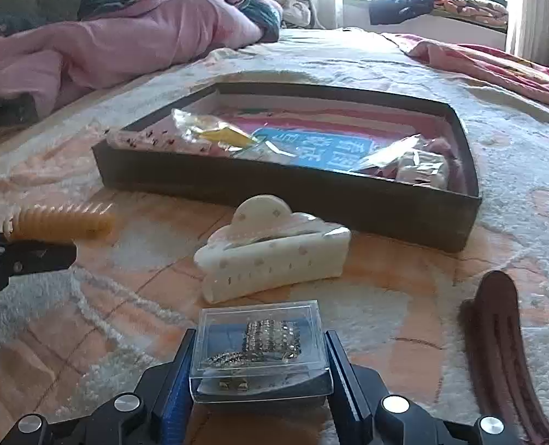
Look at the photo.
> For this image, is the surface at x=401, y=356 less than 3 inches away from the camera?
No.
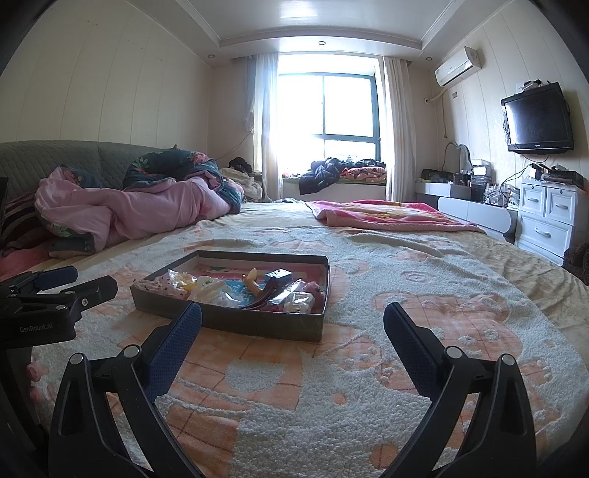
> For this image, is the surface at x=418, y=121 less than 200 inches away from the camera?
Yes.
